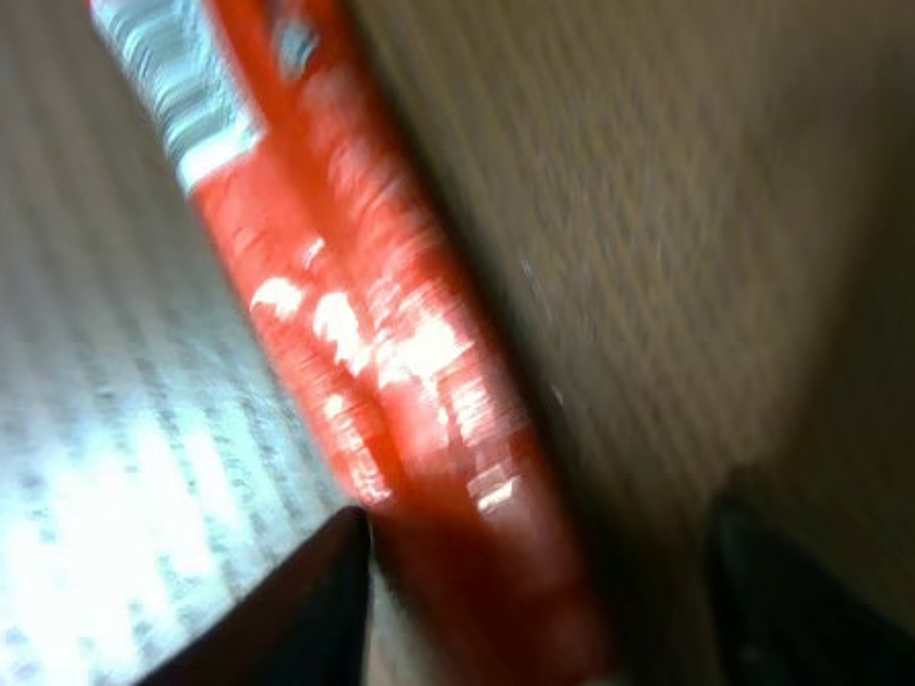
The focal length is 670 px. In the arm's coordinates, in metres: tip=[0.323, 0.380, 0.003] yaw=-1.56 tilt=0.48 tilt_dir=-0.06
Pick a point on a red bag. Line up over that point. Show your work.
Red bag: at (218, 19)
Spot straight below the gripper: (522, 558)
Gap right in the image: about -0.044 m
Gap up in the image: about 0.075 m
Image right, in the arm's axes = (cos(yaw), sin(yaw)) = (cos(-1.56), sin(-1.56)) = (0.011, -1.000)
Image up, in the arm's axes = (-sin(yaw), cos(yaw)) = (1.000, 0.011)
Move = gap right * image right + gap up * image up = -0.044 * (0.011, -1.000) + 0.075 * (1.000, 0.011) = (0.075, 0.045) m
Goal = tip + move = (0.323, 0.380) + (0.075, 0.045) = (0.398, 0.425) m
Length of the move = sqrt(0.075^2 + 0.045^2) = 0.087 m
Lined up before the move (within 0.02 m)? 0.087 >= 0.02, so no
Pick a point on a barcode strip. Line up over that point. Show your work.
Barcode strip: at (150, 9)
Spot straight below the gripper: (522, 558)
Gap right in the image: about -0.055 m
Gap up in the image: about 0.078 m
Image right, in the arm's axes = (cos(yaw), sin(yaw)) = (cos(-1.56), sin(-1.56)) = (0.011, -1.000)
Image up, in the arm's axes = (-sin(yaw), cos(yaw)) = (1.000, 0.011)
Move = gap right * image right + gap up * image up = -0.055 * (0.011, -1.000) + 0.078 * (1.000, 0.011) = (0.077, 0.056) m
Goal = tip + move = (0.323, 0.380) + (0.077, 0.056) = (0.400, 0.436) m
Length of the move = sqrt(0.077^2 + 0.056^2) = 0.095 m
Lined up before the move (within 0.02 m)? 0.095 >= 0.02, so no
